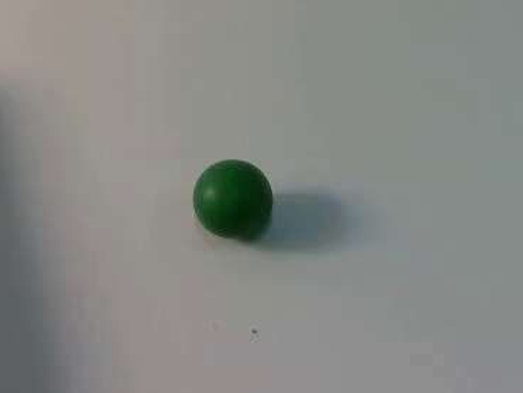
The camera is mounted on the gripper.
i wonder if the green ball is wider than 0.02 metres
Yes.
